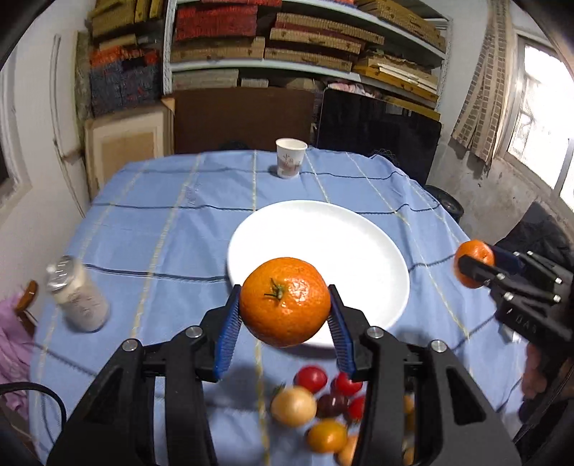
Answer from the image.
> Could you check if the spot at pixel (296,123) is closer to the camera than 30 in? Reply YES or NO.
NO.
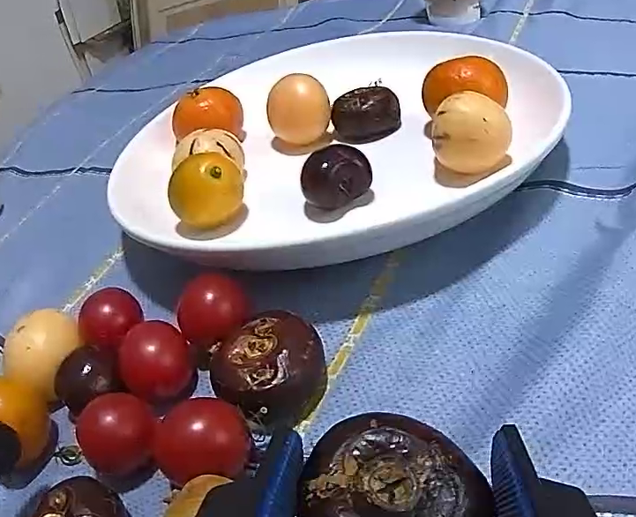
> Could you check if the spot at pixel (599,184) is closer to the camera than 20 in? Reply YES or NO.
YES.
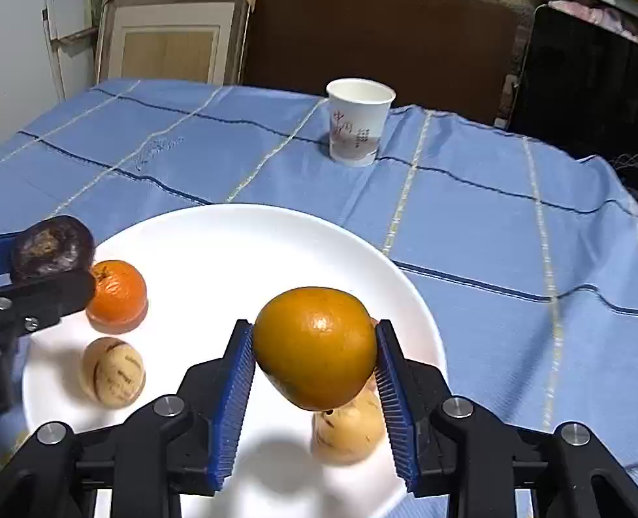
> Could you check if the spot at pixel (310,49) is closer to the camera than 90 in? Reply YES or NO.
YES.
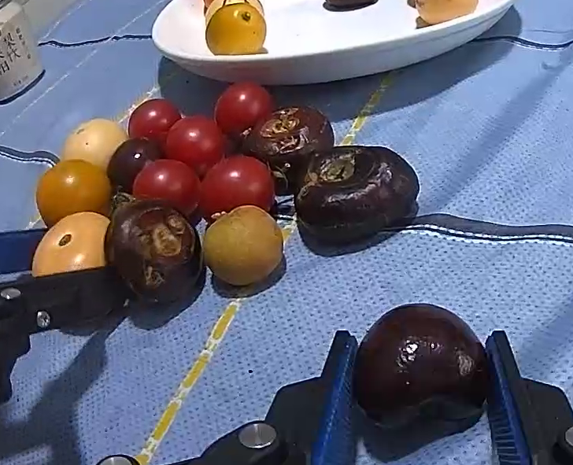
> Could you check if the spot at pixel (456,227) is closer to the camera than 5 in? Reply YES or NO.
NO.
